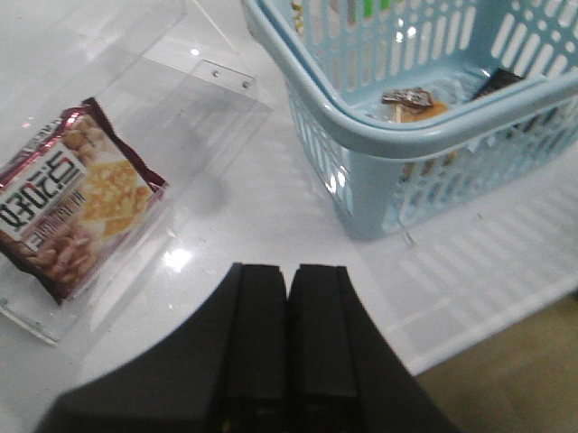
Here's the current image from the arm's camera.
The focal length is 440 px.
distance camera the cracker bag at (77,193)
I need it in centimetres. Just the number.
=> 38.2
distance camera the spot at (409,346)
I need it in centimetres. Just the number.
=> 37.6
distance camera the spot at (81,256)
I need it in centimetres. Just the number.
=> 40.0
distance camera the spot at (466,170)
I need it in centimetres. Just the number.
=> 37.4
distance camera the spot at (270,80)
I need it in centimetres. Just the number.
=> 57.4
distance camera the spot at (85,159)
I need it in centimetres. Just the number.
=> 38.3
